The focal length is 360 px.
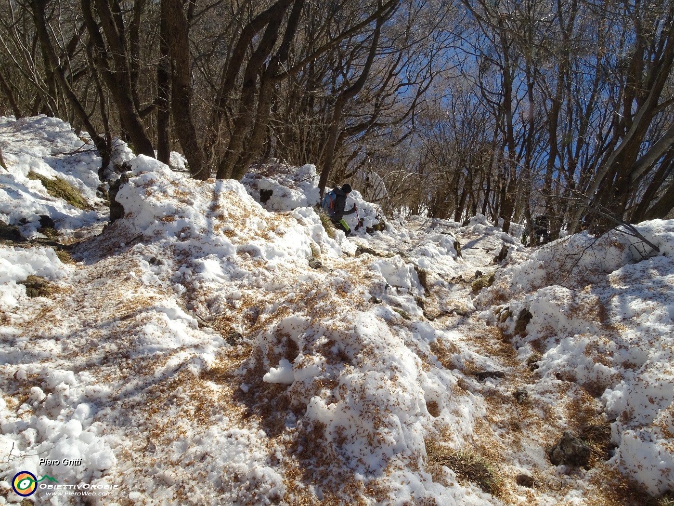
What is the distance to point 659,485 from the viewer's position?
2176 millimetres

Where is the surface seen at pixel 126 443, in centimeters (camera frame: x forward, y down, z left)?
(240, 126, 139)

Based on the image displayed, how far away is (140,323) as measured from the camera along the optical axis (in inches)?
129

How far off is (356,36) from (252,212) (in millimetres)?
9670

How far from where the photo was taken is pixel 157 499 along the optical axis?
210 centimetres

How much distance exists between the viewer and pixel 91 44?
8.91m

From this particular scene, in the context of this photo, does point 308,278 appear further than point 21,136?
No

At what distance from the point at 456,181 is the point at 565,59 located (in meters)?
11.3

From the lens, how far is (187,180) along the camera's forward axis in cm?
534

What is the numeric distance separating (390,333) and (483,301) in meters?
2.66

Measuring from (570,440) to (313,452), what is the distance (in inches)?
72.3

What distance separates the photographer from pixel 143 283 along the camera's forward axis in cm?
399

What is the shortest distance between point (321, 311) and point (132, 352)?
163 cm

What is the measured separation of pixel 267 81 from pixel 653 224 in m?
6.06

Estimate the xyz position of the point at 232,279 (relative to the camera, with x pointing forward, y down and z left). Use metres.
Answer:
(4.42, 0.33, 1.28)

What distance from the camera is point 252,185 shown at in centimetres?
881

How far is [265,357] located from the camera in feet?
10.2

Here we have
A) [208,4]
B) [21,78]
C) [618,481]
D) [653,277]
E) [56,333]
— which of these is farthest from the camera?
[21,78]

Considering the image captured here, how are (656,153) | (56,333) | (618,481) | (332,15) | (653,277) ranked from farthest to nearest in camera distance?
1. (332,15)
2. (656,153)
3. (653,277)
4. (56,333)
5. (618,481)

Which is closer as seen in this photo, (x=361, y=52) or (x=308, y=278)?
(x=308, y=278)

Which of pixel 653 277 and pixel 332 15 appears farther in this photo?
pixel 332 15

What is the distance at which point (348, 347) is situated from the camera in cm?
286

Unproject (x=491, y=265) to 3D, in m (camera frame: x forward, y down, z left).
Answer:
(8.30, 0.29, -3.55)
